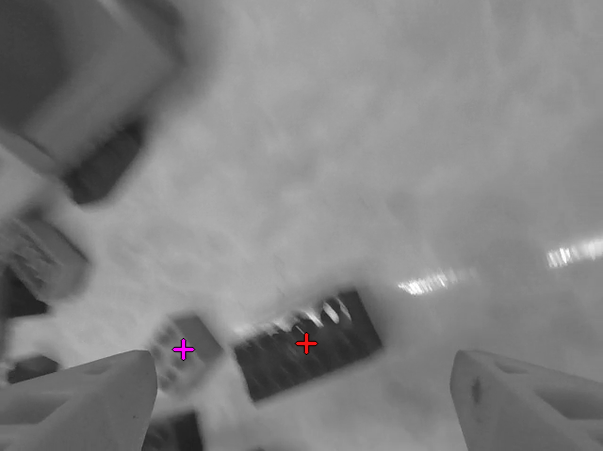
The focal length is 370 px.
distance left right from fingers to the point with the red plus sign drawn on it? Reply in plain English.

The lateral move that lines the hand up with the point with the red plus sign drawn on it is 0.002 meters to the right.

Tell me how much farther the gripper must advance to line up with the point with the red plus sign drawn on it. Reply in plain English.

The forward distance from the fingertips along the tool axis to the point with the red plus sign drawn on it is 0.053 meters.

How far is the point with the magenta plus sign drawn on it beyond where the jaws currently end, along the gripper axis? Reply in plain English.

The forward distance from the fingertips along the tool axis to the point with the magenta plus sign drawn on it is 0.078 meters.

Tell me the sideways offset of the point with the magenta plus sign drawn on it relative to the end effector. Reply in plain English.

With respect to the gripper tips, the lateral displacement of the point with the magenta plus sign drawn on it is 0.062 meters to the left.

